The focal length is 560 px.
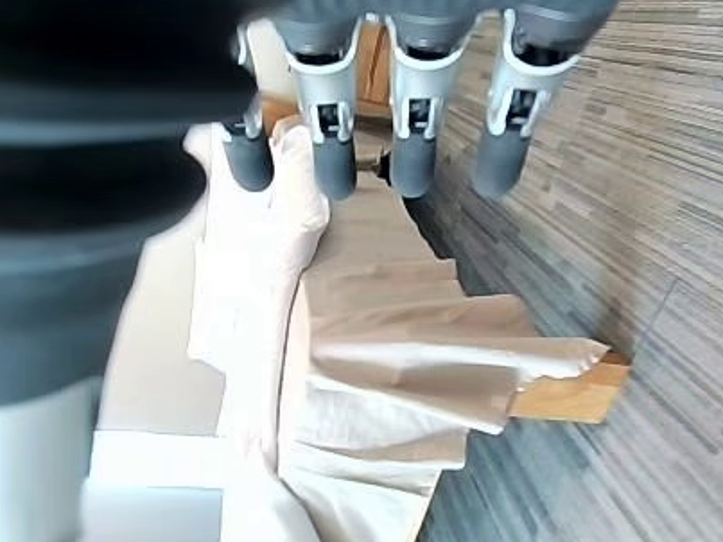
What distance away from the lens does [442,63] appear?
13.7 centimetres

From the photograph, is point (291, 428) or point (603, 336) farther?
point (603, 336)

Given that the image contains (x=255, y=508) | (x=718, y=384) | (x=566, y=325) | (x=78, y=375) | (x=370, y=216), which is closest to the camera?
(x=78, y=375)

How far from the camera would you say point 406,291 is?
36.01 inches

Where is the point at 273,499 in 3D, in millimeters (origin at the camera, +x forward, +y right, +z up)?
(904, -143, -370)

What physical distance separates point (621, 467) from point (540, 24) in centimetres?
93.0

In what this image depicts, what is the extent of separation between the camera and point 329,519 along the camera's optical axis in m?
0.927

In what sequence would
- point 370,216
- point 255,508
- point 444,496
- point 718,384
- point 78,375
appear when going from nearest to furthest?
1. point 78,375
2. point 718,384
3. point 255,508
4. point 370,216
5. point 444,496

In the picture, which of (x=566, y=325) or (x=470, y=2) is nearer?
(x=470, y=2)

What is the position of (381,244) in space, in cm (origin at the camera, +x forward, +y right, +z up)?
(105.3, 3.6, 4.8)

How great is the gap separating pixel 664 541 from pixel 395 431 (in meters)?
0.391

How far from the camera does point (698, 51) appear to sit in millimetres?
870

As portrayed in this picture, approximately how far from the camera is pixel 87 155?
65mm

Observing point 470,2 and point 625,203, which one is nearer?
point 470,2

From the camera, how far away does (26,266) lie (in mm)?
64

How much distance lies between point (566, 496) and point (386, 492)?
1.025 ft

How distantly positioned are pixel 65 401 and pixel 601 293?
1001 millimetres

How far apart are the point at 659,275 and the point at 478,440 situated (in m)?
0.555

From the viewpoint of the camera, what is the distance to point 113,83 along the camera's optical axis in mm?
60

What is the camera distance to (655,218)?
89.8 centimetres

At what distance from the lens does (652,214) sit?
35.70 inches

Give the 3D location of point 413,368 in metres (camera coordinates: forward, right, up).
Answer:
(0.838, 0.076, -0.145)

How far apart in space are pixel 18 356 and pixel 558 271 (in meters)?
1.095
